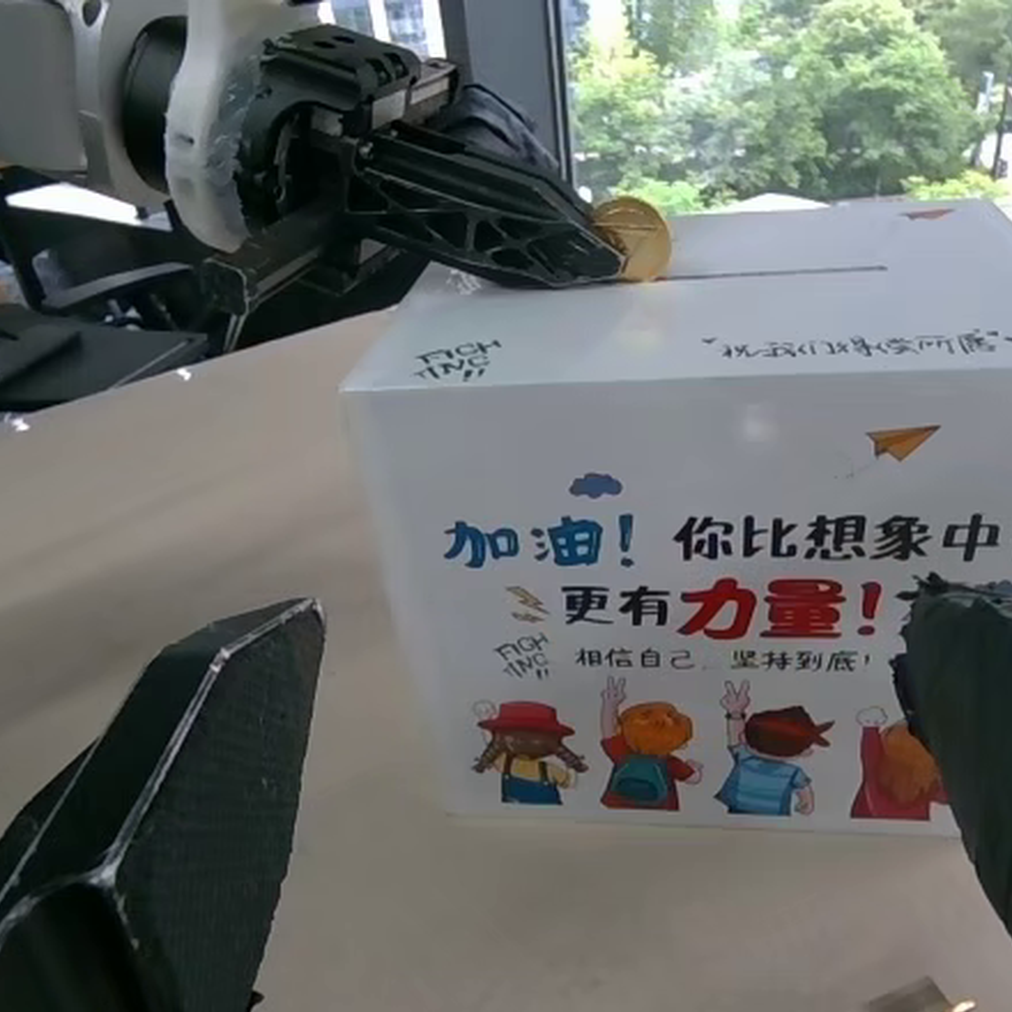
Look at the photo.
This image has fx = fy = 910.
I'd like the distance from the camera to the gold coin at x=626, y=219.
The depth is 23.4 cm.
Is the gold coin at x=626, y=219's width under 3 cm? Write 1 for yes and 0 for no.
1
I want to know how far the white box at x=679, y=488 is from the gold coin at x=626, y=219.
I'd say 7.9 cm.
